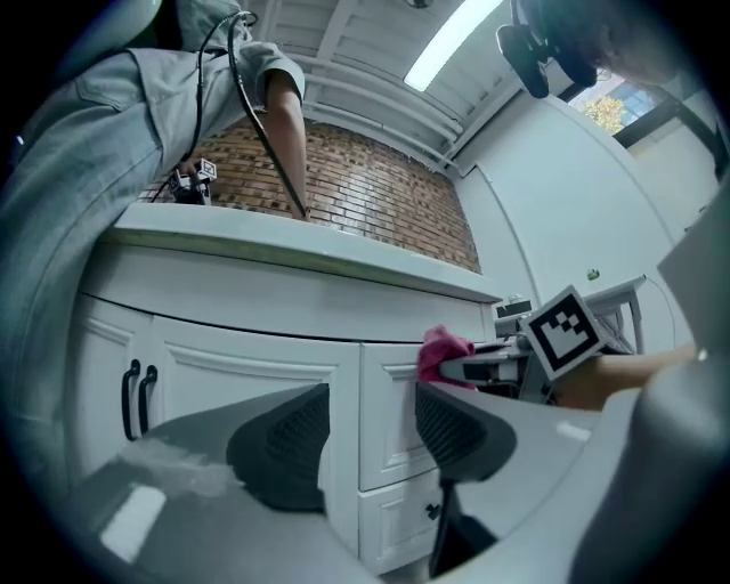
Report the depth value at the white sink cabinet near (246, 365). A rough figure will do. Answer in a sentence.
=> Looking through the camera, the white sink cabinet near (246, 365) is about 7 in away.
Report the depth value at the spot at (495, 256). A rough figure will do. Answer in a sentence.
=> Looking through the camera, the spot at (495, 256) is about 49 in away.
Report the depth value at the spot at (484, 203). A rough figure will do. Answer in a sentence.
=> Looking through the camera, the spot at (484, 203) is about 54 in away.
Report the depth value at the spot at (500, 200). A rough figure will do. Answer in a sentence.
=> Looking through the camera, the spot at (500, 200) is about 48 in away.
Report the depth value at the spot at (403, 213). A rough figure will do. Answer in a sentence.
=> Looking through the camera, the spot at (403, 213) is about 45 in away.
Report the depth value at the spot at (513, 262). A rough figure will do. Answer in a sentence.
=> Looking through the camera, the spot at (513, 262) is about 43 in away.
